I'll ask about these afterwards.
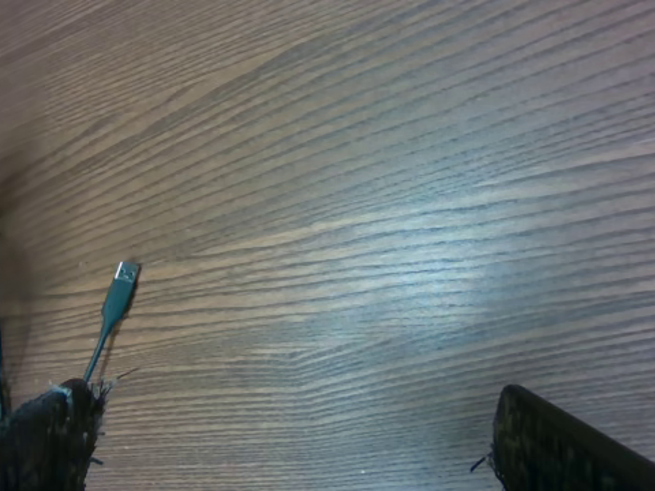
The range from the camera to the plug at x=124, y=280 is 0.295 meters.
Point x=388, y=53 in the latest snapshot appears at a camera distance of 0.270 meters.
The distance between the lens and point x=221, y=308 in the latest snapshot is 0.279 meters.
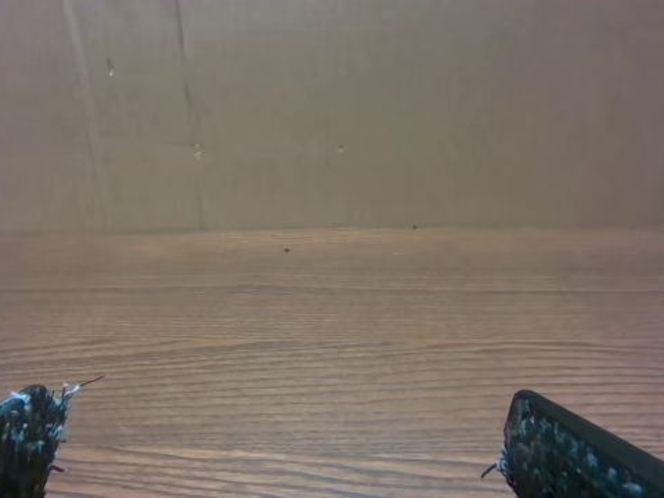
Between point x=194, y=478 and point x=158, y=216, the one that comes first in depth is point x=194, y=478.
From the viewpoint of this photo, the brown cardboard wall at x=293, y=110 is 0.572 meters away.
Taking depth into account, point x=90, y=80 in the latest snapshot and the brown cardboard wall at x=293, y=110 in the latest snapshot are 0.268 meters apart.
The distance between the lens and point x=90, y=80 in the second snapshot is 0.552 meters.
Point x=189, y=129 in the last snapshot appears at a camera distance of 0.580 meters.
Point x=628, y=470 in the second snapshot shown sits 0.067 meters from the camera.
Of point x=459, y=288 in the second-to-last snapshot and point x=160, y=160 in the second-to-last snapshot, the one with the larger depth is point x=160, y=160 in the second-to-last snapshot.
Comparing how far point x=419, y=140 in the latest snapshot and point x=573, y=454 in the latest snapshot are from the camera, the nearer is point x=573, y=454 in the latest snapshot.
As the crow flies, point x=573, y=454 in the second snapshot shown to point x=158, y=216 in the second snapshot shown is 0.630 meters.
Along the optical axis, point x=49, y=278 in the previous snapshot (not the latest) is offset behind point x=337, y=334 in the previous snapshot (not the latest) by 0.063 meters.
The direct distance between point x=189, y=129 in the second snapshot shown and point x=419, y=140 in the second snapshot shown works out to 0.301 meters.
